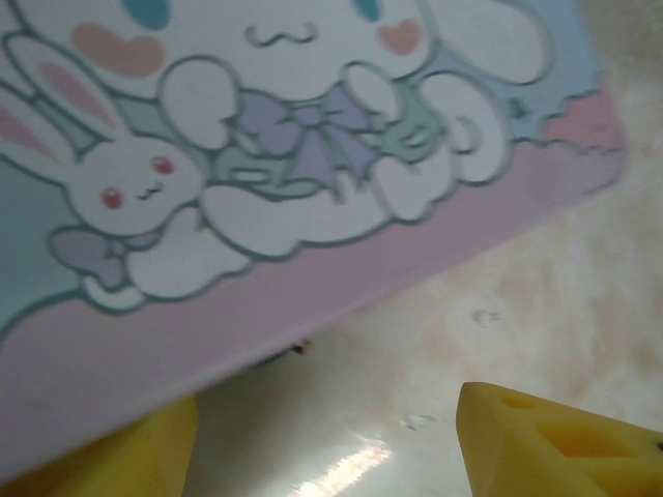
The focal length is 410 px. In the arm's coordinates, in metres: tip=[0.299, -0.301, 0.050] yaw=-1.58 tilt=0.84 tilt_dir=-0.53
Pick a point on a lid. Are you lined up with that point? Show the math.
Lid: at (311, 155)
Spot straight below the gripper: (273, 389)
Gap right in the image ≈ -0.025 m (measured in the arm's xy plane; from this camera angle, the point appears right of the landing spot)
Gap up in the image ≈ 0.038 m
Image right, in the arm's axes = (cos(yaw), sin(yaw)) = (cos(-1.58), sin(-1.58)) = (-0.009, -1.000)
Image up, in the arm's axes = (-sin(yaw), cos(yaw)) = (1.000, -0.009)
Move = gap right × image right + gap up × image up = -0.025 × (-0.009, -1.000) + 0.038 × (1.000, -0.009) = (0.038, 0.025) m
New position = tip + move = (0.299, -0.301) + (0.038, 0.025) = (0.337, -0.276) m
Length of the move = √(0.038² + 0.025²) = 0.045 m
Lined up (within 0.02 m)? 0.045 ≥ 0.02, so no
